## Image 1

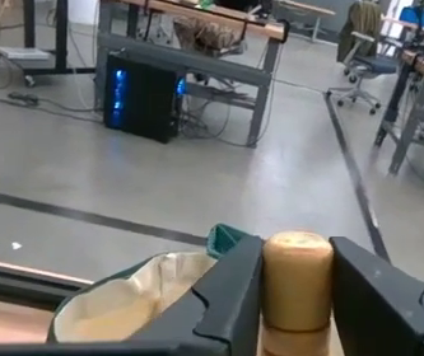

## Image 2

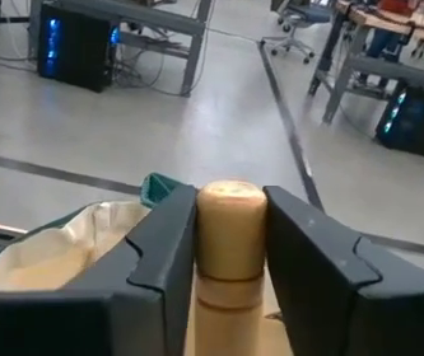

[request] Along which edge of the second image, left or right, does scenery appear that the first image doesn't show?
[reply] Right
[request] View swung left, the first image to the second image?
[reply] No
